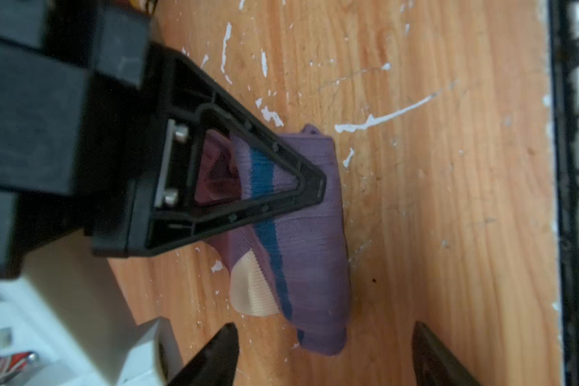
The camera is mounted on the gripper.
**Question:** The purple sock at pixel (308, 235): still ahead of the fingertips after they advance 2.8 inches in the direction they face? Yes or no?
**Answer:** no

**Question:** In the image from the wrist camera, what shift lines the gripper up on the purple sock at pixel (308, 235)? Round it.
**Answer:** To face the purple sock at pixel (308, 235) head-on, the hand should translate 0 inches to the left and 1 inch up.

